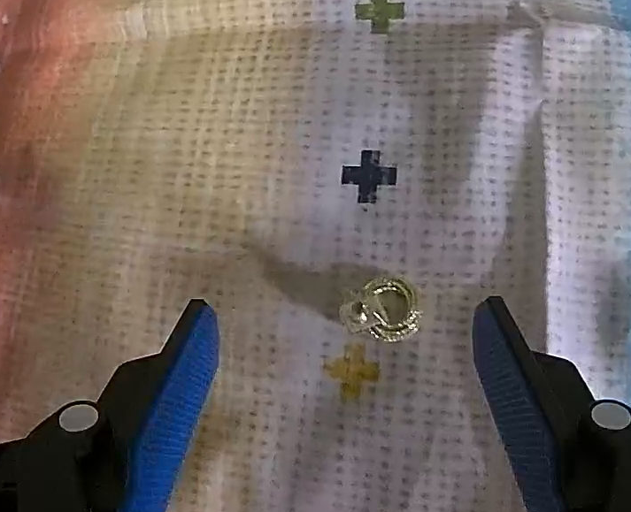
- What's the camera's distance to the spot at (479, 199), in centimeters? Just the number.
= 15.1
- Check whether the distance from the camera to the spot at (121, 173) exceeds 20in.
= no
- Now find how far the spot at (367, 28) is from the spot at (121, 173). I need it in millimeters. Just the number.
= 97
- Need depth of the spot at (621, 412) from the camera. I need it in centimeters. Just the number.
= 7.7
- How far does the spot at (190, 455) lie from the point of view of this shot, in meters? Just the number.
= 0.152
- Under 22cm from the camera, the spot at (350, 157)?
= yes
